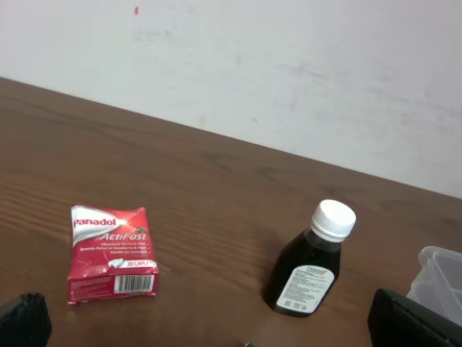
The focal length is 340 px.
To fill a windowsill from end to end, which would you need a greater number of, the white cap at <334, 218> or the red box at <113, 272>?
the white cap

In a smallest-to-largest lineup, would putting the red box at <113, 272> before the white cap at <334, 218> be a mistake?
yes

